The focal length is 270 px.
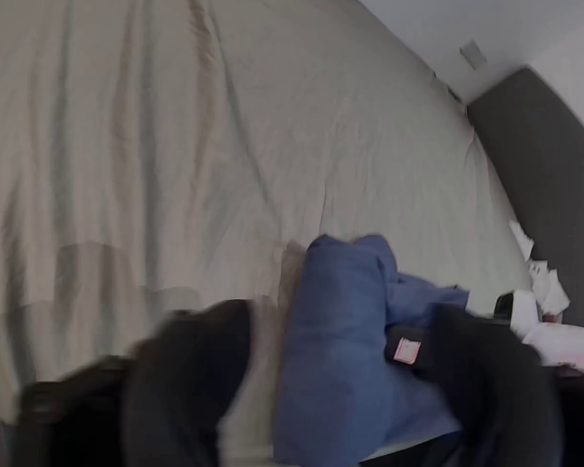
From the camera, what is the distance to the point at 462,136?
33.55 inches

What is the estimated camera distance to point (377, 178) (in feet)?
1.180

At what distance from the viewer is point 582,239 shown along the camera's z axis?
60.4cm

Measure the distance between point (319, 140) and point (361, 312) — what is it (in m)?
0.213

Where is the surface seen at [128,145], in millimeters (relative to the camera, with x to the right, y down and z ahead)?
(-127, -59, 180)

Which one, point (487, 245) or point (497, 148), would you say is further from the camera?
point (497, 148)

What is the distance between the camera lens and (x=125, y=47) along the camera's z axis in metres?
0.197

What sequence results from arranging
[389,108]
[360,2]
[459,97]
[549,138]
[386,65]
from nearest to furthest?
[389,108]
[386,65]
[549,138]
[360,2]
[459,97]

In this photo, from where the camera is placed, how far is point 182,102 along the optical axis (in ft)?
0.722

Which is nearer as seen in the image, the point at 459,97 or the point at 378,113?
the point at 378,113

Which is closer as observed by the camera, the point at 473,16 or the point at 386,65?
the point at 386,65

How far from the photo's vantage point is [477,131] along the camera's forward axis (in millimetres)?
1175

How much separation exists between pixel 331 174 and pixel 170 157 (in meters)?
0.177

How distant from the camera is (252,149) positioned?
250mm

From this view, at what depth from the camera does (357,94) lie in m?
0.437

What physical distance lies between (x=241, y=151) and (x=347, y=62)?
15.70 inches

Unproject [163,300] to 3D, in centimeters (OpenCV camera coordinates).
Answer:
(-8.2, 4.4, 16.3)

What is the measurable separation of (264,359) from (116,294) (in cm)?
10.4

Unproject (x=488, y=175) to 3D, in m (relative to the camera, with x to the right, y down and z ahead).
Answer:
(0.765, -0.202, 0.861)

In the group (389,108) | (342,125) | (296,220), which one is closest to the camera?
(296,220)

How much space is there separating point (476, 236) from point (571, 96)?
1.144 meters

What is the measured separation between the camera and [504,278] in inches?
20.83

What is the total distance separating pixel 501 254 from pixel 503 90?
3.772 feet
